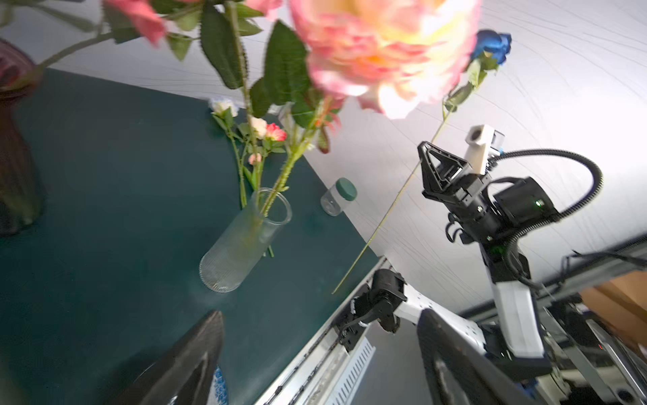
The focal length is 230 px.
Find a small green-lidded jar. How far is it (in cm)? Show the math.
Location: (340, 194)
Edges: (324, 211), (352, 183)
Span in pixels = √((352 - 324)² + (211 - 183)²) = 40 px
True span ≈ 12.9 cm
Depth = focal length · true span / span in pixels = 230 · 12.9 / 40 = 74.2 cm
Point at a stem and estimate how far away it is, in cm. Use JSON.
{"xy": [380, 222], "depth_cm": 83.6}
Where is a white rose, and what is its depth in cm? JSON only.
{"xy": [219, 103], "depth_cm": 69.7}
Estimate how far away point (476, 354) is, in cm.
7.0
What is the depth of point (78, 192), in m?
0.366
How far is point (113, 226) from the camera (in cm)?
36.9
